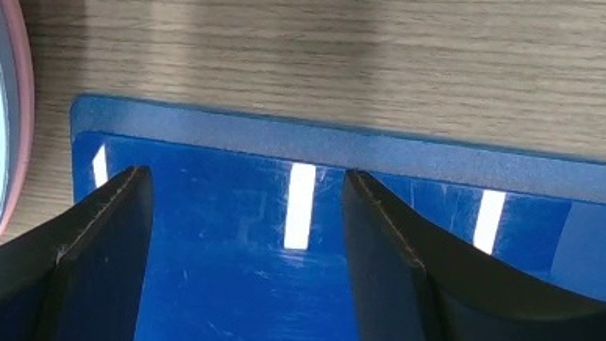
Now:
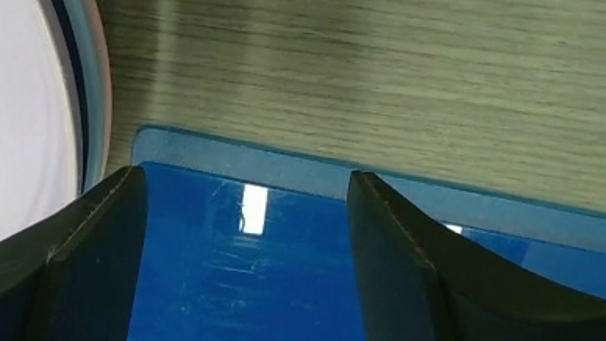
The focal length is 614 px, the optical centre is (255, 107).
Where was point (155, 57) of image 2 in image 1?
[84, 23]
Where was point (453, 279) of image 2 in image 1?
on the gripper
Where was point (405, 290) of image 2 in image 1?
on the gripper
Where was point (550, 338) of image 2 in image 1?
on the gripper
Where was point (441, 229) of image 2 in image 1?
on the gripper
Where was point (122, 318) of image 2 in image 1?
on the gripper
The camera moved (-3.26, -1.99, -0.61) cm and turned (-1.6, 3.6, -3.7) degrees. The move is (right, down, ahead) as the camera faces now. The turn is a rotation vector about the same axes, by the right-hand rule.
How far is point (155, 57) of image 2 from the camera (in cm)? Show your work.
In image 1: (84, 23)
Lens distortion: small
With the camera's turn undone = (84, 23) rotated by (1.6, -3.6, 3.7) degrees = (47, -9)
Disparity in x = 47 − 155 = -108 px
Pixels from centre = 47 − 255 = -208 px
Depth = (focal length × move right − pixels from centre × move ahead) ÷ disparity = (614 × (-3.26) − (-208) × (-0.61)) ÷ (-108) = (-2001.64 − 126.88) ÷ (-108) = -2128.52 ÷ (-108) = 19.7 cm
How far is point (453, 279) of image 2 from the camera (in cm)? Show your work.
In image 1: it moves with the camera, so can't triangulate
Depth ≈ 7.9 cm
